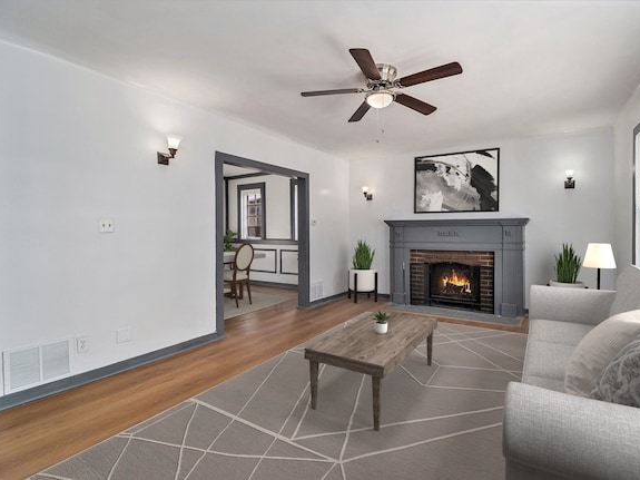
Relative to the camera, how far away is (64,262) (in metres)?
2.62

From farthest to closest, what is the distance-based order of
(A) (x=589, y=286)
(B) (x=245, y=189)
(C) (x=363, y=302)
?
1. (B) (x=245, y=189)
2. (C) (x=363, y=302)
3. (A) (x=589, y=286)

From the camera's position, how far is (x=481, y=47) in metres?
2.33

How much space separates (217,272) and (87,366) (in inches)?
55.5

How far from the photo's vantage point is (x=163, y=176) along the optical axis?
3265 mm

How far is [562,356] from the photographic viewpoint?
1922 millimetres

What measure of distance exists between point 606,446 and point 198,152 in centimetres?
368

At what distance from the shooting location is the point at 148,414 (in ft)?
7.37

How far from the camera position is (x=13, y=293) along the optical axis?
7.86 feet

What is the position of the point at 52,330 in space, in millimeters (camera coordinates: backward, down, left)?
(-2564, 659, 1945)

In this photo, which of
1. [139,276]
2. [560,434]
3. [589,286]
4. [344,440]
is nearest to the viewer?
[560,434]

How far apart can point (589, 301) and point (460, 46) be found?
2.17 m

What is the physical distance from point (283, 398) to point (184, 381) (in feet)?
2.88

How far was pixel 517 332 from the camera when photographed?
3892 millimetres

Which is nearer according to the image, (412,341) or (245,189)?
(412,341)

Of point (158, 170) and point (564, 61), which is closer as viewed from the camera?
point (564, 61)

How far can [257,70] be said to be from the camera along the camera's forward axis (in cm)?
272

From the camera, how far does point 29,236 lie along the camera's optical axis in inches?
97.0

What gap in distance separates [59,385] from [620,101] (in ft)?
18.3

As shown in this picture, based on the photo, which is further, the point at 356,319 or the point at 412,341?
the point at 356,319

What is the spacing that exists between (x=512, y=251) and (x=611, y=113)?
1.93m

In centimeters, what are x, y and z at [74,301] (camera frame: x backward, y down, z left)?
(-267, 47, 187)

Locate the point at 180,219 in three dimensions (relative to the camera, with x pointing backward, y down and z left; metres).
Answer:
(-3.41, -0.20, 1.37)
